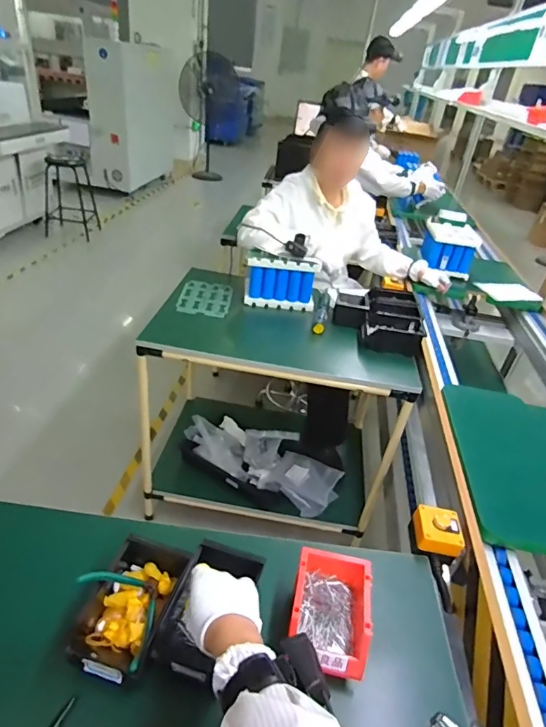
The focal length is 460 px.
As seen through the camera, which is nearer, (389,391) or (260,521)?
(389,391)

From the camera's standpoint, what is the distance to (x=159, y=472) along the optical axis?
1840 millimetres

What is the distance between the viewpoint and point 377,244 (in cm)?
217.8

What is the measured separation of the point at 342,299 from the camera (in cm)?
181.5

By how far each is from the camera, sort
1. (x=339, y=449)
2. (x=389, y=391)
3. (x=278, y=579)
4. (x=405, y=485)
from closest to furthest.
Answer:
(x=278, y=579), (x=389, y=391), (x=405, y=485), (x=339, y=449)

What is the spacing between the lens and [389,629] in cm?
76.9

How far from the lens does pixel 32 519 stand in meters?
0.786

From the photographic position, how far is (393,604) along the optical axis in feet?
2.576

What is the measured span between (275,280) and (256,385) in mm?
1096

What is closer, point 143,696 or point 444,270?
point 143,696

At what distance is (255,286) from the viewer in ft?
5.520

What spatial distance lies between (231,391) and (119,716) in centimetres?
217.4

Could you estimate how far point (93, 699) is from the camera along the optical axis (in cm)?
54.6

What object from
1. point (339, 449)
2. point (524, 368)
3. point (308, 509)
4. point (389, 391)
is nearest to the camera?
point (389, 391)

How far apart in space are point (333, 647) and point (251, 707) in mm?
282

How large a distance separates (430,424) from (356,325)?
0.507 metres

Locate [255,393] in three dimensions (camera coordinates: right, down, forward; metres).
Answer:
(-0.102, 0.177, 2.656)

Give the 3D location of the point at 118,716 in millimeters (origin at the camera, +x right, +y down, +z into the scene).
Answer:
(-195, 446, 539)

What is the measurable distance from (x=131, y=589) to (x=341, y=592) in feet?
1.061

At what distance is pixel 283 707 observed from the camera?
14.60 inches

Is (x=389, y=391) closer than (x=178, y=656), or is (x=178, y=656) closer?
(x=178, y=656)

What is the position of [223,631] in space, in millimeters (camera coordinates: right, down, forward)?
(-57, 306, 499)

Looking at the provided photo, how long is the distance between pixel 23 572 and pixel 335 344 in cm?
117.4
